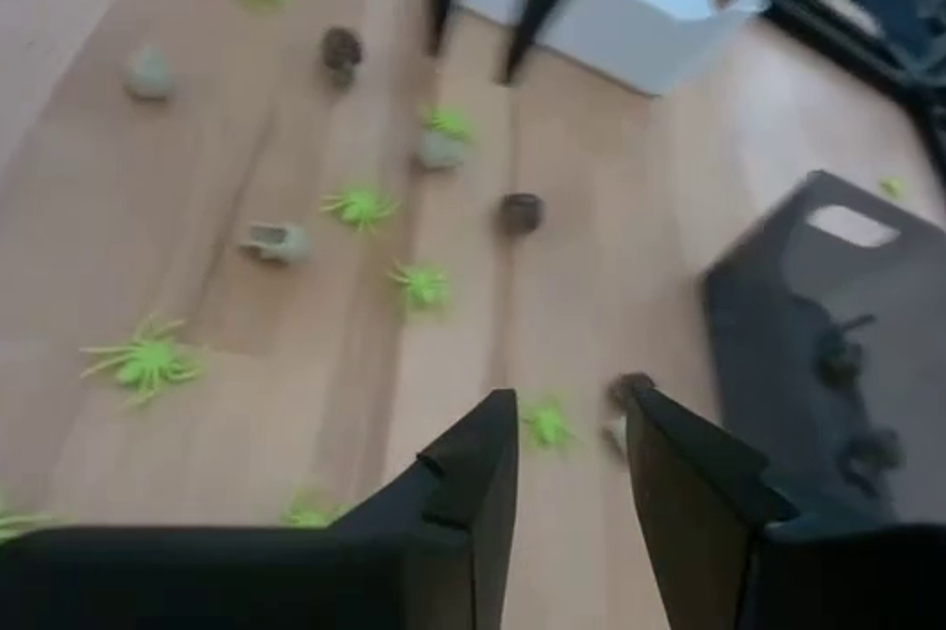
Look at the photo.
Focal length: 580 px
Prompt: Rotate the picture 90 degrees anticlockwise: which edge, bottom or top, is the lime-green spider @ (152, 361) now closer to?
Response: bottom

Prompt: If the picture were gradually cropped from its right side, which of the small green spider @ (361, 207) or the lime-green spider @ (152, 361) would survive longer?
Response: the lime-green spider

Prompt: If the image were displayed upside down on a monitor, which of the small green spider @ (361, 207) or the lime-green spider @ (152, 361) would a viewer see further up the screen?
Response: the lime-green spider

